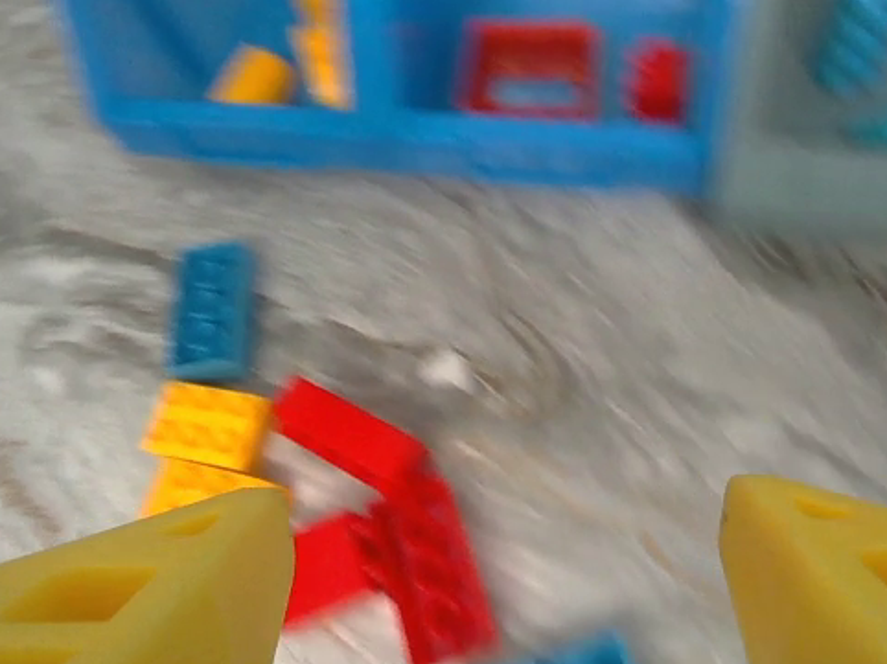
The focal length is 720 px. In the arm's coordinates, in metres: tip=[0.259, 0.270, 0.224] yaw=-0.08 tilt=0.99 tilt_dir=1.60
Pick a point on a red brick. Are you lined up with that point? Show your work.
Red brick: at (656, 78)
Where the gripper would land if lowered straight down: (599, 616)
Offset right in the image ≈ 0.049 m
Offset up in the image ≈ 0.232 m
Image right, in the arm's axes = (cos(yaw), sin(yaw)) = (cos(-0.08), sin(-0.08)) = (0.997, -0.080)
Image up, in the arm's axes = (-sin(yaw), cos(yaw)) = (0.080, 0.997)
Move = offset right · image right + offset up · image up = 0.049 · (0.997, -0.080) + 0.232 · (0.080, 0.997) = (0.067, 0.227) m
Goal = tip + move = (0.259, 0.270) + (0.067, 0.227) = (0.326, 0.497) m
Distance to move = √(0.067² + 0.227²) = 0.237 m
Lined up (within 0.02 m)? 0.237 ≥ 0.02, so no
